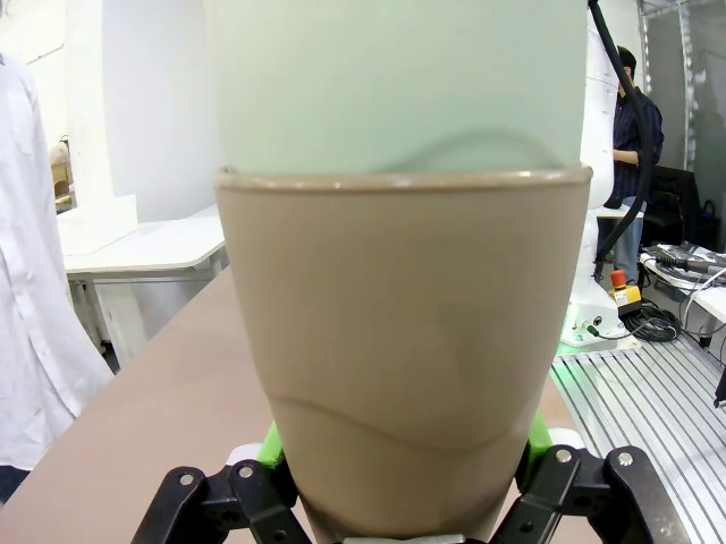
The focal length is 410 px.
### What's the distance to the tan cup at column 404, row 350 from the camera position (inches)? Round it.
about 3 inches

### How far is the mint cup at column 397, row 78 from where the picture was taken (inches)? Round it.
about 2 inches

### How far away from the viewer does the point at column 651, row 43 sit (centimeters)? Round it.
about 266 centimeters

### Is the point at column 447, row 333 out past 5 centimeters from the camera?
yes

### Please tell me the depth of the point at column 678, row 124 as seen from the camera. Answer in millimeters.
about 2627 millimeters

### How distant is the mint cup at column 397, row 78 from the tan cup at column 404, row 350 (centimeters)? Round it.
about 4 centimeters

